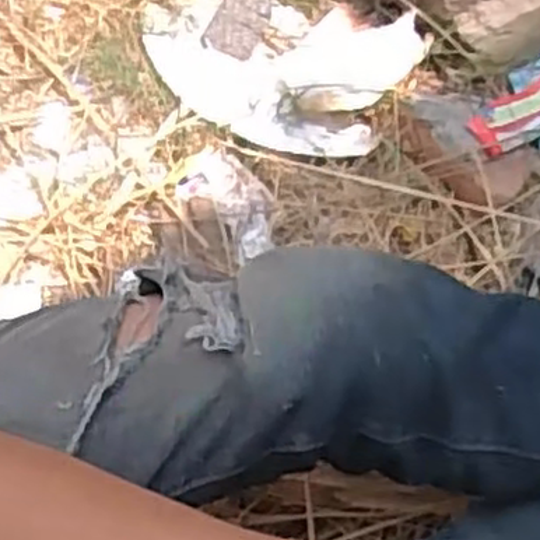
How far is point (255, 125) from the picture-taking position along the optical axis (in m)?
0.991

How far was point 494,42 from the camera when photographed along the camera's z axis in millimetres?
983

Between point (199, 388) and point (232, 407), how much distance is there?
0.021 metres

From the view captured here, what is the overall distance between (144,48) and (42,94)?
12.2 cm

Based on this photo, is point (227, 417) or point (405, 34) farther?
point (405, 34)

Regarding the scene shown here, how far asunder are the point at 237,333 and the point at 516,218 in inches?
19.11

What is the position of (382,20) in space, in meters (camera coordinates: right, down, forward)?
(0.112, -0.251, 0.982)

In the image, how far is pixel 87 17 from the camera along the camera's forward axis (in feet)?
3.440

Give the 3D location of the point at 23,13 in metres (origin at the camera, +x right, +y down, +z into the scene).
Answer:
(-0.272, -0.283, 1.044)

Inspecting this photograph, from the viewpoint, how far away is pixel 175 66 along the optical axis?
102.1 cm

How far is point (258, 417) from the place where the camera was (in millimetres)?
518

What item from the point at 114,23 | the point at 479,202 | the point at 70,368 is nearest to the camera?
the point at 70,368

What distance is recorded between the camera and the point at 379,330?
21.20 inches

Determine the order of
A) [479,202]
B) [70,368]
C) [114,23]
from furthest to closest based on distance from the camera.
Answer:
[114,23] > [479,202] > [70,368]

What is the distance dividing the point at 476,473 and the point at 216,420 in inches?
7.51

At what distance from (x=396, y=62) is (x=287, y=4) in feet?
0.585

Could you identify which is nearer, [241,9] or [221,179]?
[221,179]

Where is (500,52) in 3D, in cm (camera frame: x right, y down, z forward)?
(23.0, -21.8, 98.9)

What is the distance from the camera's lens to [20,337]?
1.719 ft

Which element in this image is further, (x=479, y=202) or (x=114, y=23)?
(x=114, y=23)

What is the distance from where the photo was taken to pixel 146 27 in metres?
1.042

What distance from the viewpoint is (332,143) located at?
39.05 inches

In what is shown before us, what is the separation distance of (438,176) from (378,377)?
1.457 feet
